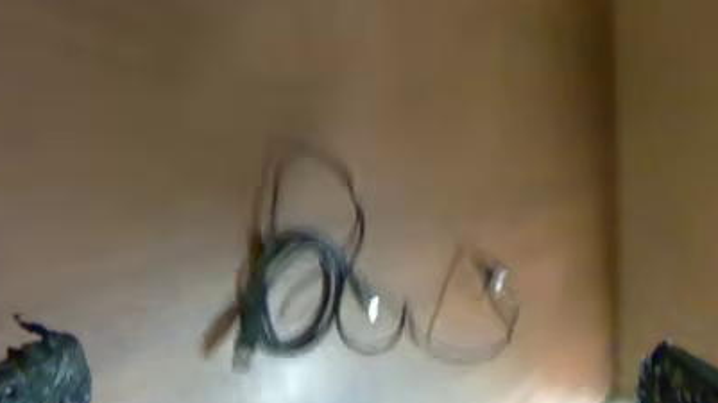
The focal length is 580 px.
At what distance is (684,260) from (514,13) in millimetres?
579

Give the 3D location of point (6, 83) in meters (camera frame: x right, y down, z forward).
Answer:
(-0.177, -0.060, 0.292)

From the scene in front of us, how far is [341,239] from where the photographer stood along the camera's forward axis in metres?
0.486

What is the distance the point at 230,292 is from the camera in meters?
0.405

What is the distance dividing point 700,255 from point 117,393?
3.163ft

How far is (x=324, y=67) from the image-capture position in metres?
0.461

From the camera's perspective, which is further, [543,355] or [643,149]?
[643,149]

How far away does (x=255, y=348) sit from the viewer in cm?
42.4

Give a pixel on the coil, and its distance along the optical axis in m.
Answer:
(301, 283), 0.455 m

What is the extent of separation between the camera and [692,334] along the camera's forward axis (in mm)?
1008

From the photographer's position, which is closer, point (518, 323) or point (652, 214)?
point (518, 323)

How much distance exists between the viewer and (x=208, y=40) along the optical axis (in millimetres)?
379

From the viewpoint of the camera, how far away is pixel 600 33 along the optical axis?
947 mm

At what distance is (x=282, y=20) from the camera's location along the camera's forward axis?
16.76 inches

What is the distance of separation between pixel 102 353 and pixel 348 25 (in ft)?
1.001

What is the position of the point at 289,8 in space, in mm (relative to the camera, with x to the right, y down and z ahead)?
(-52, -145, 430)

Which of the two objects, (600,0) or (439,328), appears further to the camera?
(600,0)

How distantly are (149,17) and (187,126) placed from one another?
7.0 cm
